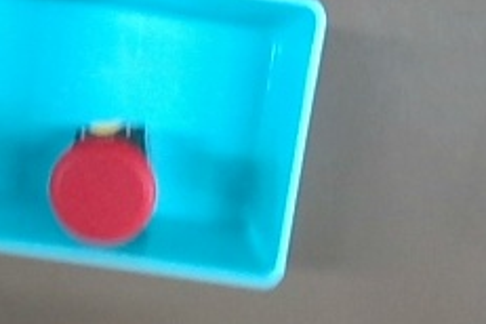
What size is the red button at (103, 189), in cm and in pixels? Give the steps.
Real size ≈ 3.7 cm
Edges: (103, 139), (103, 243)
Apparent size = 243 - 139 = 104 px
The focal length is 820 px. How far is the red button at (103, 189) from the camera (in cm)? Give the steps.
Depth = focal length * real size / apparent size = 820 * 3.7 / 104 = 29.2 cm
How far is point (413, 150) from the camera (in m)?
0.377
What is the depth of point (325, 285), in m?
0.387
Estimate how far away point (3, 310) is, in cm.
37.9
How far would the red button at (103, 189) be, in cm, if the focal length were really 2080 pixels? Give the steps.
Depth = focal length * real size / apparent size = 2080 * 3.7 / 104 = 74.0 cm
